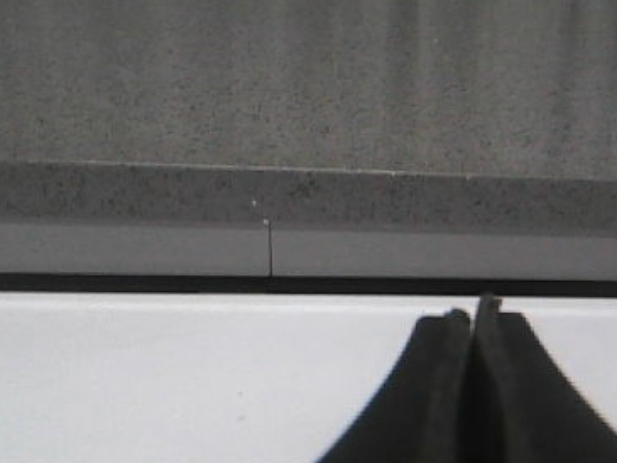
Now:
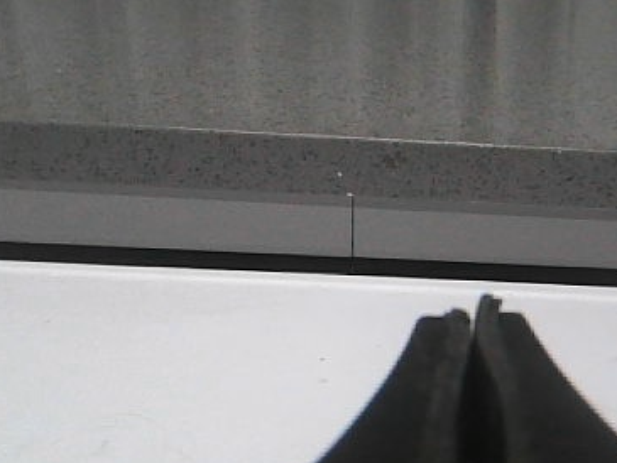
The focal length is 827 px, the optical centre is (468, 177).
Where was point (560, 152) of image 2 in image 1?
[468, 179]
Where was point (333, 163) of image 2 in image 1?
[247, 193]
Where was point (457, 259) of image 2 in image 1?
[373, 274]
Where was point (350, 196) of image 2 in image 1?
[265, 223]
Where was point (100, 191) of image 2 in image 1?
[12, 223]
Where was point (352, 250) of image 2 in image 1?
[267, 272]
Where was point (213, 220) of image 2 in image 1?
[130, 246]
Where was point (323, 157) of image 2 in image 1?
[237, 188]
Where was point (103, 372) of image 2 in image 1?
[26, 418]
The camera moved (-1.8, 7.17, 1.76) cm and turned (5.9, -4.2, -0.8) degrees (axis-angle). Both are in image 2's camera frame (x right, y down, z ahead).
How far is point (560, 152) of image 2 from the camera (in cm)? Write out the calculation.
Match in image 1: (468, 179)
Lens distortion: small
With the camera's turn undone = (468, 179) rotated by (-5.9, 4.2, 0.8) degrees = (528, 265)
Disparity in y = 265 - 152 = 113 px
Pixels from centre = 265 - 177 = 88 px
Depth = (focal length * move down - pixels from centre * move ahead) / disparity = (827 * 7.17 - 88 * 1.76) / 113 = (5929.59 - 154.88) / 113 = 5774.71 / 113 = 51.1 cm
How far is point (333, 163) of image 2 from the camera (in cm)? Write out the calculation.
Match in image 1: (247, 193)
Lens distortion: small
With the camera's turn undone = (247, 193) rotated by (-5.9, 4.2, 0.8) degrees = (309, 275)
Disparity in y = 275 - 163 = 112 px
Pixels from centre = 275 - 177 = 98 px
Depth = (focal length * move down - pixels from centre * move ahead) / disparity = (827 * 7.17 - 98 * 1.76) / 112 = (5929.59 - 172.48) / 112 = 5757.11 / 112 = 51.4 cm
